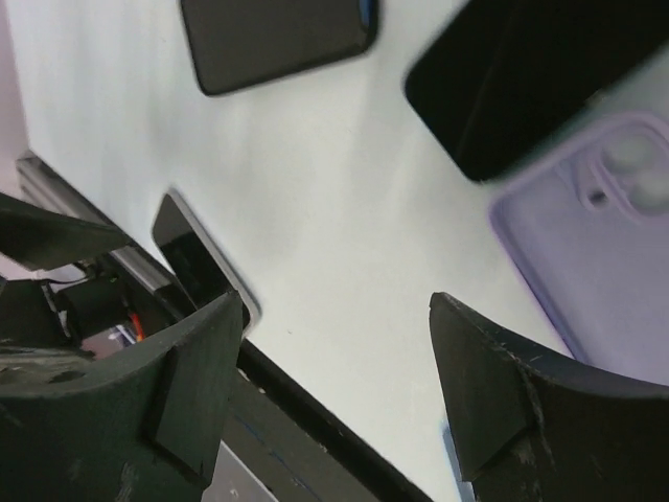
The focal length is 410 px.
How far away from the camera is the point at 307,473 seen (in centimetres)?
36.4

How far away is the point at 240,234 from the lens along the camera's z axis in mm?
332

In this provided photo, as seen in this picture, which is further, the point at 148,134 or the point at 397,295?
the point at 148,134

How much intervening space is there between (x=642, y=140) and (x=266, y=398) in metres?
0.34

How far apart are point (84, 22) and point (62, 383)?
44.2 centimetres

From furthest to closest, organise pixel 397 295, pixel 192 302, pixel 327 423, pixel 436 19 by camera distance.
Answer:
1. pixel 192 302
2. pixel 327 423
3. pixel 397 295
4. pixel 436 19

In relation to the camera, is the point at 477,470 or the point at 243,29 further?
the point at 243,29

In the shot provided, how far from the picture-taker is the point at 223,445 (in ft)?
1.48

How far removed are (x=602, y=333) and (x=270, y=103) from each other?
231 millimetres

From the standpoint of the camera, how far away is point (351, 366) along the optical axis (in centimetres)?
29.5

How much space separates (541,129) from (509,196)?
0.03 meters

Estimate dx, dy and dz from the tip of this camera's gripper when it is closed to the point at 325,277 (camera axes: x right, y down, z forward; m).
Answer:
(-0.006, 0.006, 0.136)

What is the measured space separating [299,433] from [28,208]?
0.27 m

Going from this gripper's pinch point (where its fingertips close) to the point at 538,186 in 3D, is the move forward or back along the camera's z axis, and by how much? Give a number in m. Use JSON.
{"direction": "forward", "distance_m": 0.032}

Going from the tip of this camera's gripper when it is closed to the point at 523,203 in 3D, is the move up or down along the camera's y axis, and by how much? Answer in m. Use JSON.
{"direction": "up", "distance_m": 0.036}

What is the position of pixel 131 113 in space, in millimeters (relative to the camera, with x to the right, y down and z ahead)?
(-192, -123, 384)

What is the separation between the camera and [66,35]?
42.0cm

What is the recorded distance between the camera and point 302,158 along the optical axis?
0.881 ft

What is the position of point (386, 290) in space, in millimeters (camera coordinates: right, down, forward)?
(32, 28, 256)

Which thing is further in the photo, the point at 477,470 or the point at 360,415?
the point at 360,415

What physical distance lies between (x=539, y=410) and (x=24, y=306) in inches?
18.33

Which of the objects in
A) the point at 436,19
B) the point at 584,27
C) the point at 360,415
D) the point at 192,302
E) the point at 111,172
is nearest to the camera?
the point at 584,27

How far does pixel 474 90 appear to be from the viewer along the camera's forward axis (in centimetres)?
18.4

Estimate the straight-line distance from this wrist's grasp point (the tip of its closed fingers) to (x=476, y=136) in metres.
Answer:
0.10

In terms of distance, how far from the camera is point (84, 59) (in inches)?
16.13

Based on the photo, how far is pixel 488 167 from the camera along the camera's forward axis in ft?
0.62

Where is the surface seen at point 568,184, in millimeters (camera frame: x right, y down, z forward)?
(100, -26, 173)
